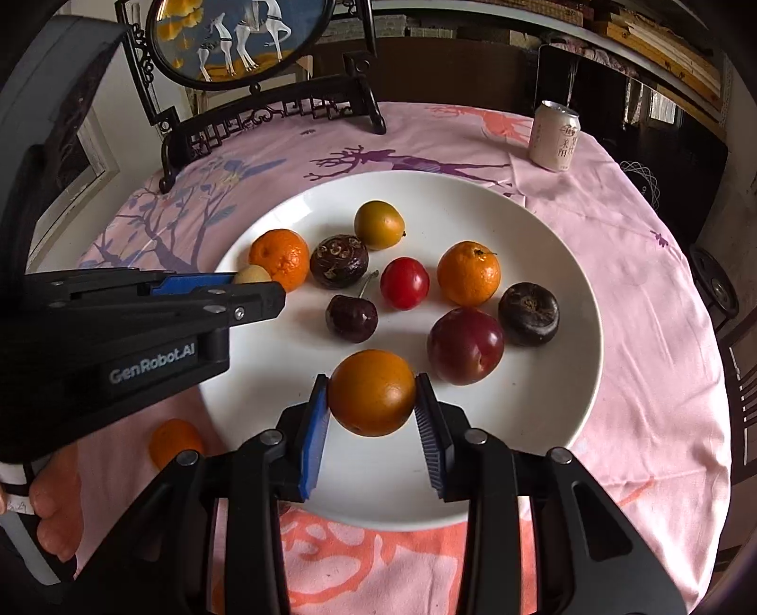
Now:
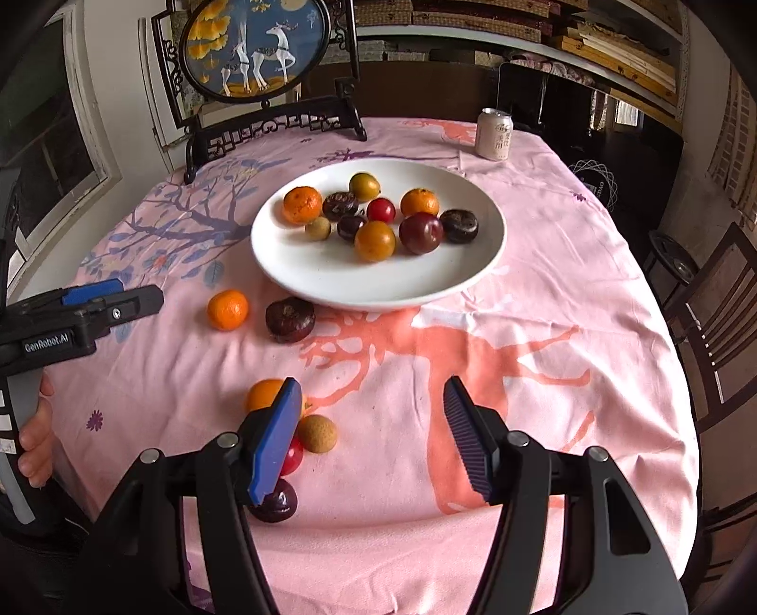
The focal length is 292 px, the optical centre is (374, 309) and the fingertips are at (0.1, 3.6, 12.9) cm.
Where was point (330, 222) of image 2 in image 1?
[322, 290]
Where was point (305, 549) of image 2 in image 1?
out of view
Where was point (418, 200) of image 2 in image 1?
[469, 268]
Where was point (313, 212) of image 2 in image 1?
[293, 277]
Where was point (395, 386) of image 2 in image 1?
[405, 593]
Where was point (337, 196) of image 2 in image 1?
[333, 247]
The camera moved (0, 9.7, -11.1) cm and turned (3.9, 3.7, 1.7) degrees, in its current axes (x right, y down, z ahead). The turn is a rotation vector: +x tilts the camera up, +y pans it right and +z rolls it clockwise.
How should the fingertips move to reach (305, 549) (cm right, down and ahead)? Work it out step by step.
Same point in image 1: out of view, so can't triangulate
Depth by eye ~ 11.9 cm
Right of the camera ~ -3.9 cm
Down from the camera ~ 13.5 cm
Offset = (right, down, depth) - fingertips = (-3.9, 13.5, 11.9) - (0.1, 3.6, 12.9) = (-4.0, 9.9, -1.0) cm
Is that point where the fingertips would close? no
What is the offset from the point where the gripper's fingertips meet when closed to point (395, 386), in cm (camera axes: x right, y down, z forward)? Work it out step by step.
Same point in image 1: (405, 593)
Lens distortion: too large to triangulate
Depth by eye ~ 19.7 cm
Right of the camera ~ 1.4 cm
Down from the camera ~ 5.4 cm
Offset = (right, down, depth) - fingertips = (1.4, 5.4, 19.7) - (0.1, 3.6, 12.9) = (1.3, 1.8, 6.8) cm
Is that point where the fingertips would close? no
